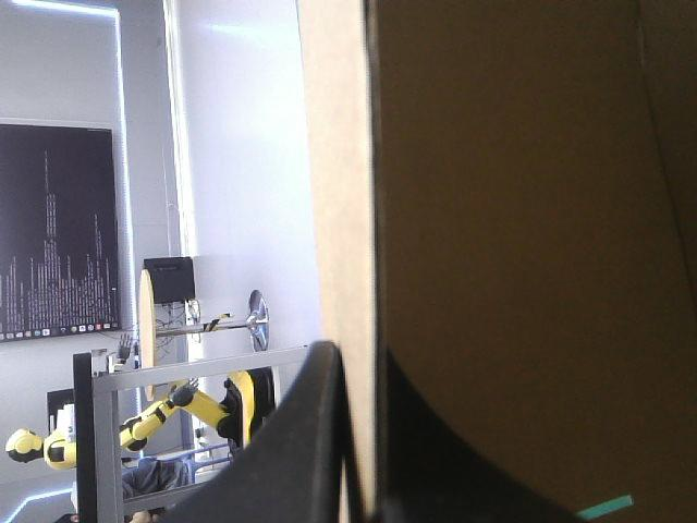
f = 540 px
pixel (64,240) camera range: 3.30 m
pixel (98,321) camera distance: 3.32 m
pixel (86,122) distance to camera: 3.44 m
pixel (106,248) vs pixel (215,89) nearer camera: pixel (215,89)
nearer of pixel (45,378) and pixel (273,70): pixel (273,70)
